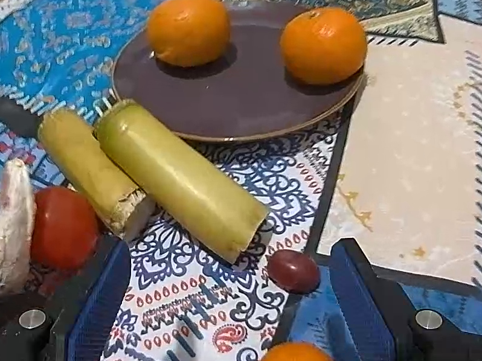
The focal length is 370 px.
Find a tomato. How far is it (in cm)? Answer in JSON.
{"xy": [64, 229], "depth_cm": 19.2}
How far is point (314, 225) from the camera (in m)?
0.206
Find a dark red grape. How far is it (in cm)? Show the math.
Pixel: (293, 271)
Endpoints: (266, 267), (319, 277)
Size in pixels = sqrt((319 - 266)**2 + (277 - 267)**2) = 54 px
Physical size ~ 2.8 cm
Distance from the camera = focal length * physical size / size in pixels = 370 * 2.8 / 54 = 19.2 cm
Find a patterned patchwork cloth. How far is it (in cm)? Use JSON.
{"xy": [450, 141], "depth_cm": 22.6}
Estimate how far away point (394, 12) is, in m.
0.345
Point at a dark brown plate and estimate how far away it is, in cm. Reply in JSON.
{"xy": [239, 99], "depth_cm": 27.1}
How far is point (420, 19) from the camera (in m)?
0.331
